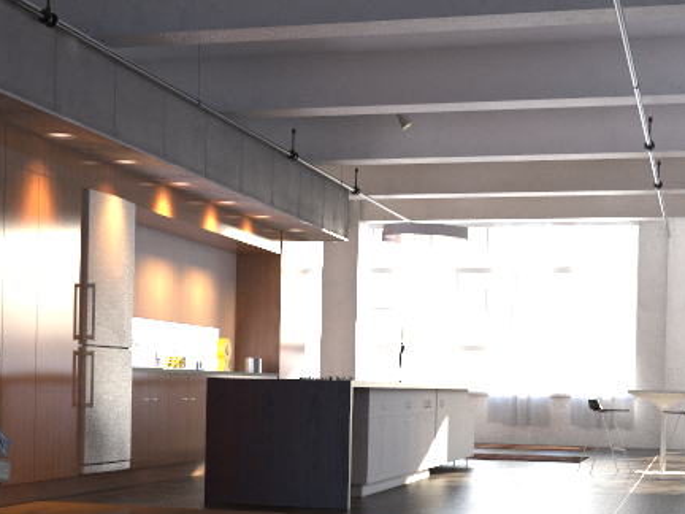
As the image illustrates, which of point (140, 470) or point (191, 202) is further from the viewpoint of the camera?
point (191, 202)

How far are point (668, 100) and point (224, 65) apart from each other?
405cm

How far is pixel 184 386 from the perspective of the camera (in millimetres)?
13311

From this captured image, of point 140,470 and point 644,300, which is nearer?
point 140,470

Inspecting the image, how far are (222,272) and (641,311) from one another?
31.8ft

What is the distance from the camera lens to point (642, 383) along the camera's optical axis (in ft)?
76.5

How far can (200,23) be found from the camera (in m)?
10.4

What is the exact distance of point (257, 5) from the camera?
10289mm

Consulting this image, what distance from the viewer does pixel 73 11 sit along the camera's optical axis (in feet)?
34.9

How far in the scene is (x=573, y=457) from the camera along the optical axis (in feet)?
63.0

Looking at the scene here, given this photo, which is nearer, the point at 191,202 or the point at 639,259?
the point at 191,202

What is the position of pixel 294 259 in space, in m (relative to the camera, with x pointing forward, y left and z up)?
(16.93, 0.59, -0.04)

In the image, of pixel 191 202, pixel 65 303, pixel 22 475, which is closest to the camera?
pixel 22 475

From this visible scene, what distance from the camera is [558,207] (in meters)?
21.2

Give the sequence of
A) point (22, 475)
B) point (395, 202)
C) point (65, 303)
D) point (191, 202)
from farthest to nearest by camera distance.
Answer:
point (395, 202), point (191, 202), point (65, 303), point (22, 475)

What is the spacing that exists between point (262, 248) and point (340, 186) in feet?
5.78

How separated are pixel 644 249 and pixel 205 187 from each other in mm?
12192

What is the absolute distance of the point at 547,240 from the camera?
78.8 feet

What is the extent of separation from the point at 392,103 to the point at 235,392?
357cm

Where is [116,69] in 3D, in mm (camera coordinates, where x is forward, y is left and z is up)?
(10628, 1693, 1392)

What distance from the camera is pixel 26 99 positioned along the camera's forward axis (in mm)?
9187

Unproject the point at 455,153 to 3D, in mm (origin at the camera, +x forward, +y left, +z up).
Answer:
(15770, -1239, 1127)

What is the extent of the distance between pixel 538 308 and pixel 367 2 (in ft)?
47.0
